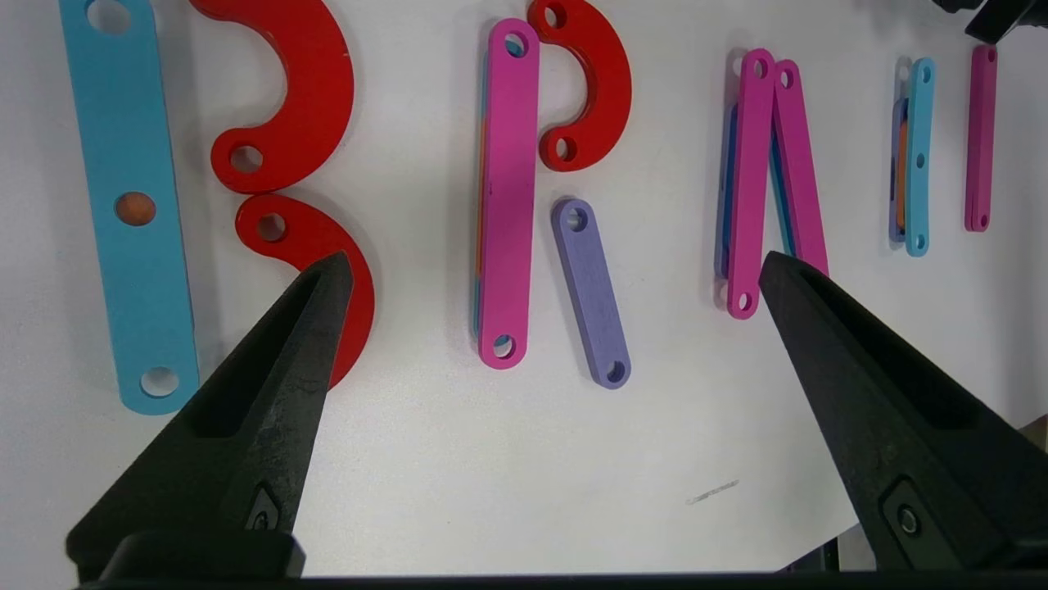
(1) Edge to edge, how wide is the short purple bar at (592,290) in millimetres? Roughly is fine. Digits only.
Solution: 20
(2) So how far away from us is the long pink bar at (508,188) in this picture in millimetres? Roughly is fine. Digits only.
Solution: 200
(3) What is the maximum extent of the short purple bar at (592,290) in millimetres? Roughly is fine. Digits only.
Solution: 88
